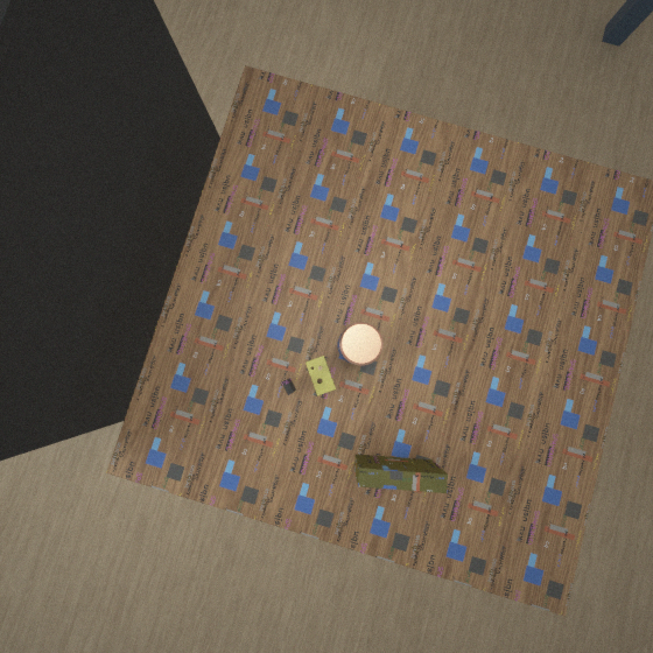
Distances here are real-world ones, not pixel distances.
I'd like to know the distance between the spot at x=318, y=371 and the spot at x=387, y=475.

21.8 centimetres.

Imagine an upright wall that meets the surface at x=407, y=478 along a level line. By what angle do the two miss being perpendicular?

1°.

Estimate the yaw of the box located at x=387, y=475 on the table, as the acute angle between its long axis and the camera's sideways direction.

4°.

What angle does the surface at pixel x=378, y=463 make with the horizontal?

90°.

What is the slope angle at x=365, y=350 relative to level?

0°.

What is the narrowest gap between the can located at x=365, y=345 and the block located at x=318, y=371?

3.0 centimetres.

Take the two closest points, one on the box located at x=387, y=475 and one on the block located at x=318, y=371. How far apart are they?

13.2 centimetres.

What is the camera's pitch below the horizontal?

85°.

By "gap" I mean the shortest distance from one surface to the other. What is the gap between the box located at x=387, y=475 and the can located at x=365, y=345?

17.4 centimetres.

